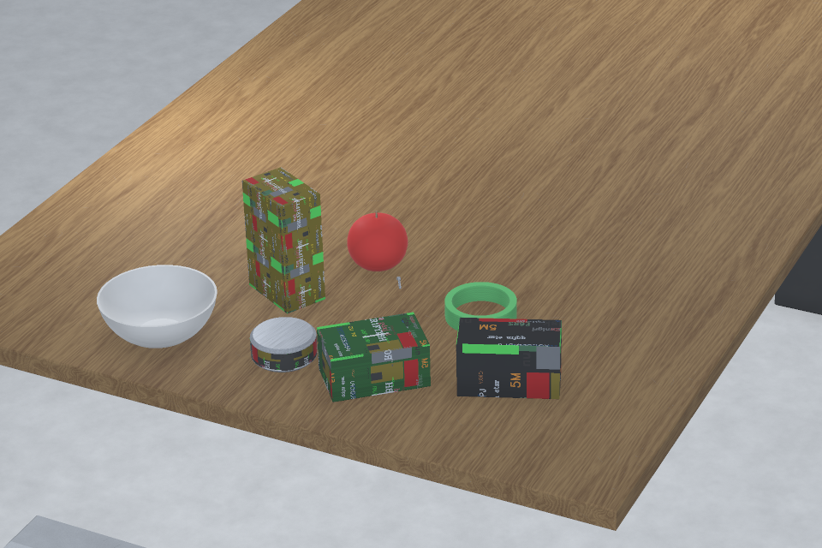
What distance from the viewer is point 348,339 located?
2808 mm

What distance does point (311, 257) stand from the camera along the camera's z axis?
2968 millimetres

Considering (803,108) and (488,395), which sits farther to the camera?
(803,108)

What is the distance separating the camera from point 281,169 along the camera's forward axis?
299.0cm

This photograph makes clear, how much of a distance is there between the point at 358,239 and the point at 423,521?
791mm

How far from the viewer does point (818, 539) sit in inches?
142.29

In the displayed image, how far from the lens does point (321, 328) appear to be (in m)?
2.832

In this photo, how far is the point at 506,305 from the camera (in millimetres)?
2980

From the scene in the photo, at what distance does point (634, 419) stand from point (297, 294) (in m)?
0.502

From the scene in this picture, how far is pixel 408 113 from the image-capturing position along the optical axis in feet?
11.429

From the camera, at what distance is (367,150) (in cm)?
338.1

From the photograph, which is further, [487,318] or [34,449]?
[34,449]

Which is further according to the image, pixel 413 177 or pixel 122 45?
pixel 122 45

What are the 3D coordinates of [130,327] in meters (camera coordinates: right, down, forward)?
(-0.355, 0.068, 2.860)

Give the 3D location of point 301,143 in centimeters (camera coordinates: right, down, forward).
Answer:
(-16.5, -19.7, 340.6)

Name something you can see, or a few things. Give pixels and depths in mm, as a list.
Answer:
- box (509, 358): 2771 mm

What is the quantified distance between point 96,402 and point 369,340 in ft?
4.295

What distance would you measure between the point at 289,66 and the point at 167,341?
0.875 meters
